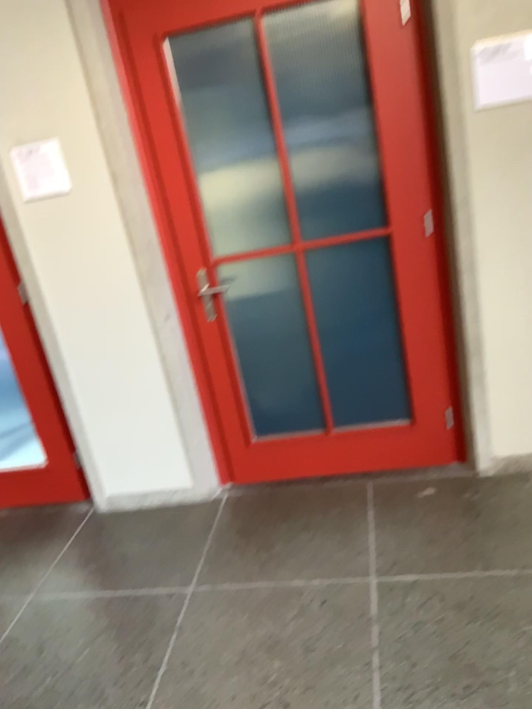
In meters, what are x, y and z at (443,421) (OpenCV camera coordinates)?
(0.79, 0.31, 2.68)

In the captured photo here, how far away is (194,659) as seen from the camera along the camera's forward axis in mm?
1938

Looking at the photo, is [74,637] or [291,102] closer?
[74,637]

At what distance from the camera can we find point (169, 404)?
2740 mm

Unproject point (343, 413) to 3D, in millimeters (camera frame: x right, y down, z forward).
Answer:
(351, 277, 2740)

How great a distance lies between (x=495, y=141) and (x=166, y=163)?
4.19ft

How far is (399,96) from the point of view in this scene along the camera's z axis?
2242 mm

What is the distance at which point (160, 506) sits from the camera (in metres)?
2.86

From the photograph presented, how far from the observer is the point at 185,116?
3.37 metres

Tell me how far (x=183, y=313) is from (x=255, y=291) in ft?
3.20

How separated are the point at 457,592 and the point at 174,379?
4.70 ft

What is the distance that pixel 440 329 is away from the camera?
254 centimetres

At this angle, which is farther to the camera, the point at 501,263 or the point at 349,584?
the point at 501,263

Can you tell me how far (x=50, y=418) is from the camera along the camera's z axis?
295 centimetres

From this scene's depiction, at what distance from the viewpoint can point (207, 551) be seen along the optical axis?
2.46 meters

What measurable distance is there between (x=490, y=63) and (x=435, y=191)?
1.55 feet

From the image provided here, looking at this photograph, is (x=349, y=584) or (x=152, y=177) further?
(x=152, y=177)

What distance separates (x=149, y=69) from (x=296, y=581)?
79.8 inches

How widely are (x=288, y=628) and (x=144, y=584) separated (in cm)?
66

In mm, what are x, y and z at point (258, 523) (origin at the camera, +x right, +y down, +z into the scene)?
(-40, 741, 2584)

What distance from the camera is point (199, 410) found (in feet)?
9.19

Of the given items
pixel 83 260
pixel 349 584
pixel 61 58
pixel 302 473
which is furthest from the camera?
pixel 302 473

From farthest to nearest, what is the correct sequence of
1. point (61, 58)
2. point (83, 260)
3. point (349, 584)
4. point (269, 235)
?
point (269, 235) → point (83, 260) → point (61, 58) → point (349, 584)
